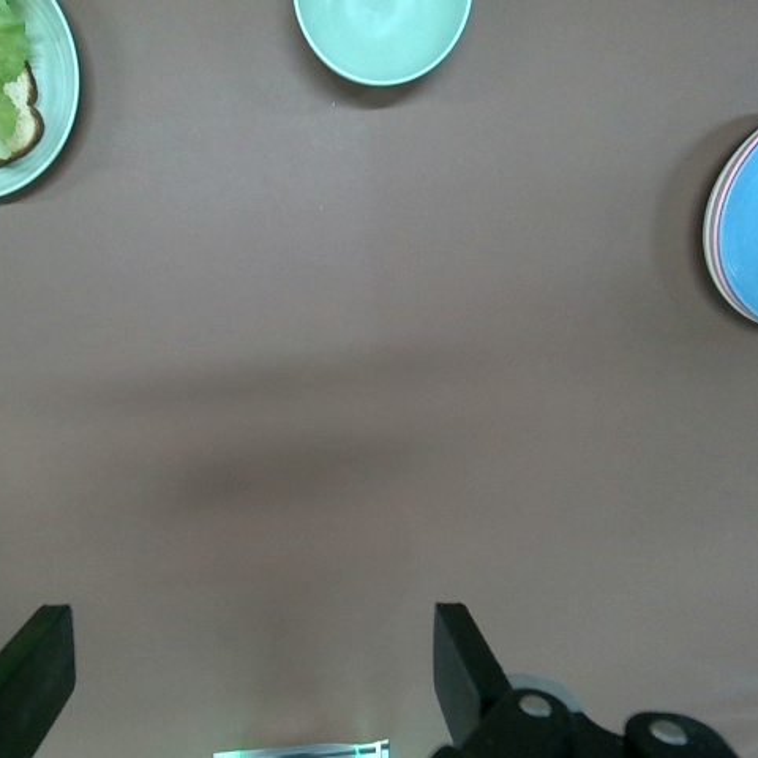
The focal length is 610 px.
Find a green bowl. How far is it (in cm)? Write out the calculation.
Pixel: (381, 43)
Endpoints: (310, 43), (455, 43)
Apparent span = 455 - 310 = 145 px
True span ~ 11.1 cm
Distance = focal length * true span / apparent span = 610 * 11.1 / 145 = 46.7 cm
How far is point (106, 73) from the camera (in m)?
0.51
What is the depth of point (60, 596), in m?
0.62
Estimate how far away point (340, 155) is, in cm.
52.6
